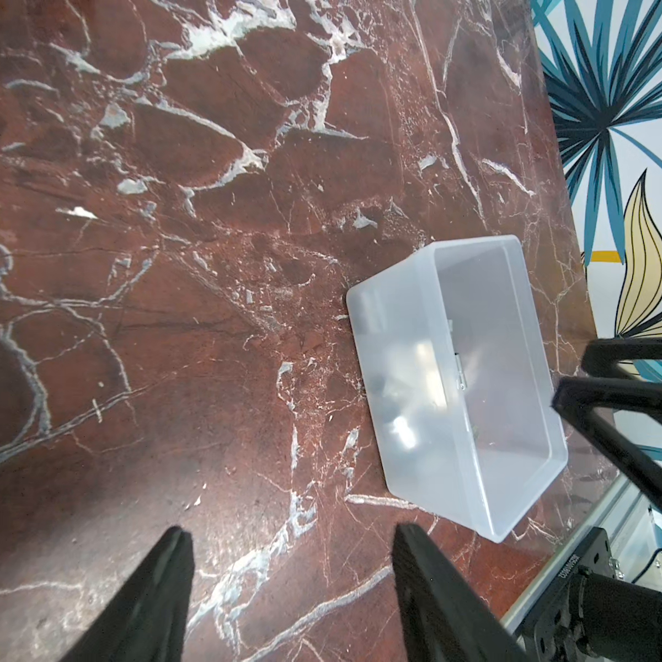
Determine the physical width of the box. In meters, please. Number only.
=> 0.125
